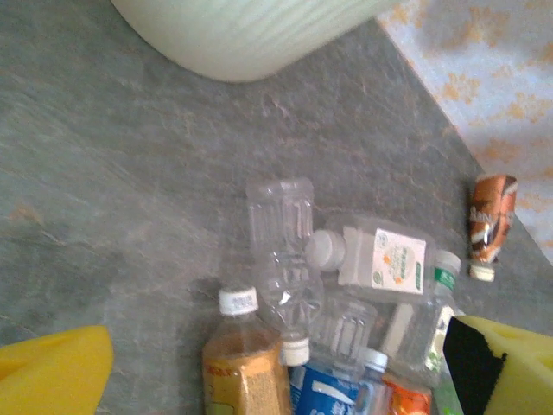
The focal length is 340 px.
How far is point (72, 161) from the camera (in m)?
0.25
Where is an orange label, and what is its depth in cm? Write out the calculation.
Position in the image: (248, 385)
Opposite edges: (204, 386), (287, 379)
Size in pixels = √((287 - 204)² + (386 - 379)²) = 83 px
Real size ≈ 6.4 cm
Depth = focal length × real size / size in pixels = 340 × 6.4 / 83 = 26.2 cm
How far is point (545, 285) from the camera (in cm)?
70.9
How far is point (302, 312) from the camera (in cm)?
28.6
